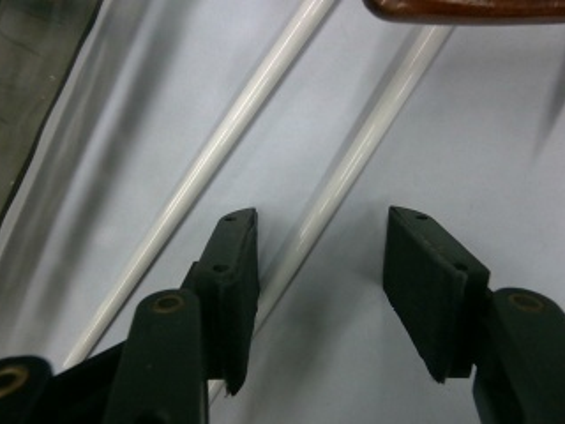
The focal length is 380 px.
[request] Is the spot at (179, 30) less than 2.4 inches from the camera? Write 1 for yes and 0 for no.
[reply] 0
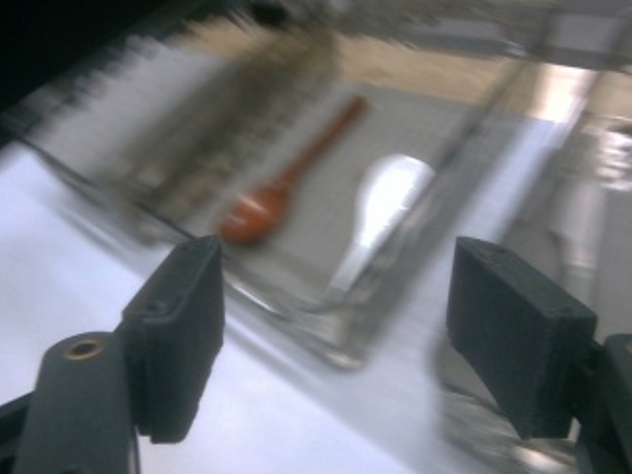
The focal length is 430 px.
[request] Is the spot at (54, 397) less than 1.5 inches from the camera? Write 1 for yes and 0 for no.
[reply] 0
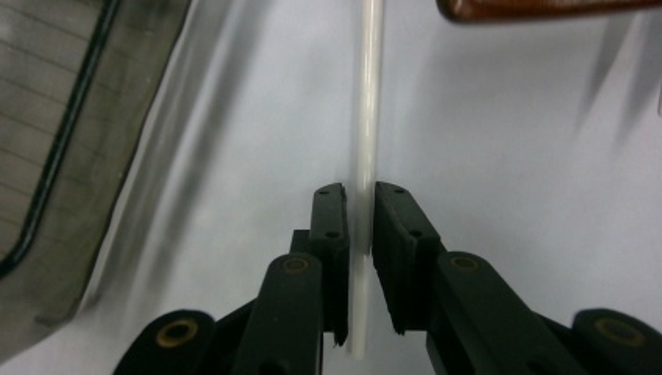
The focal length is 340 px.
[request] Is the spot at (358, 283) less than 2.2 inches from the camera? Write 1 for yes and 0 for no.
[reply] 0
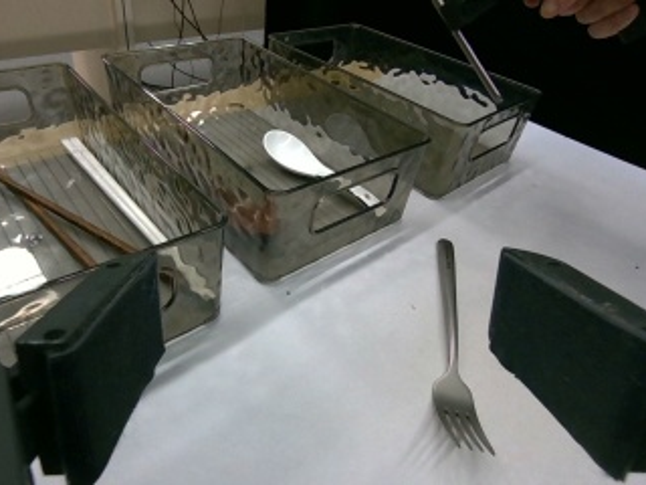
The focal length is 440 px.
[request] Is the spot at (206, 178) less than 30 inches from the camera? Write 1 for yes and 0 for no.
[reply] 1
